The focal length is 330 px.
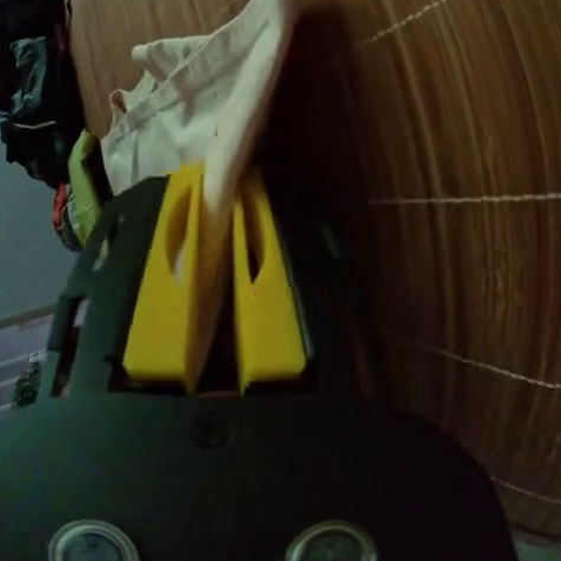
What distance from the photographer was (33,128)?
855 mm

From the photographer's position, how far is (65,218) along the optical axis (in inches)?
42.11

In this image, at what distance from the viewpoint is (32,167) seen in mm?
1056

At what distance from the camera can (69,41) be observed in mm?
665

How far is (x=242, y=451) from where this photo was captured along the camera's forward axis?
52 mm

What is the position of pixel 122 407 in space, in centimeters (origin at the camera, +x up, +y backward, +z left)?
(-2.4, -5.3, 2.6)

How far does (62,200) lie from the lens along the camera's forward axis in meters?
1.060

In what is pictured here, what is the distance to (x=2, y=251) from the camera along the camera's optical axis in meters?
1.725

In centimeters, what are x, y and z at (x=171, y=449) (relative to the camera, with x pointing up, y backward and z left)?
(-2.9, -5.0, 1.6)

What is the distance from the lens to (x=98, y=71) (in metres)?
0.488

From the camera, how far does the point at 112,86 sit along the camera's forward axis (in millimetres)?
433
